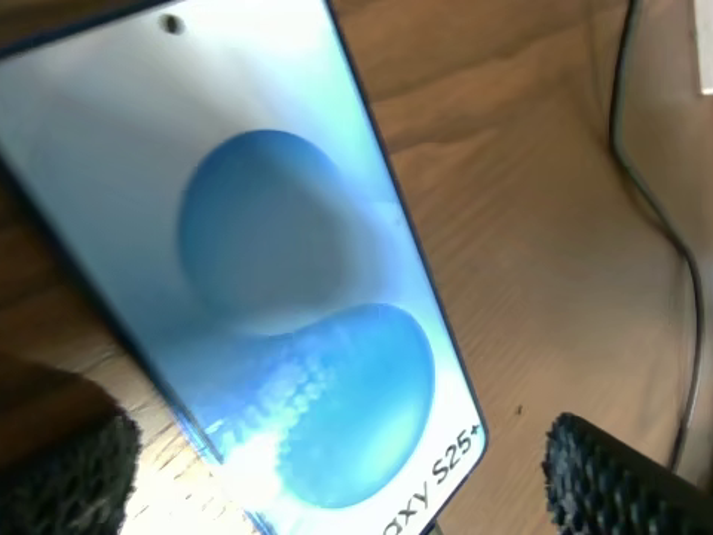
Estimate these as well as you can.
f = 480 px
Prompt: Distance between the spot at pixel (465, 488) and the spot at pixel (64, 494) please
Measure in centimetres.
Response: Approximately 14.3 cm

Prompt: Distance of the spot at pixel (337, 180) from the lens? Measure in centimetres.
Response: Approximately 11.5 cm

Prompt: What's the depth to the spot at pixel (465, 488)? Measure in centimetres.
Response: Approximately 17.8 cm

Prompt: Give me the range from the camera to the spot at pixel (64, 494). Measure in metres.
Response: Approximately 0.074 m

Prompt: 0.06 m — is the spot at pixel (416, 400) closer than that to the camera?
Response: No

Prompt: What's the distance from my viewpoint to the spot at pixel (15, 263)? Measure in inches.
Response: Approximately 3.2 in

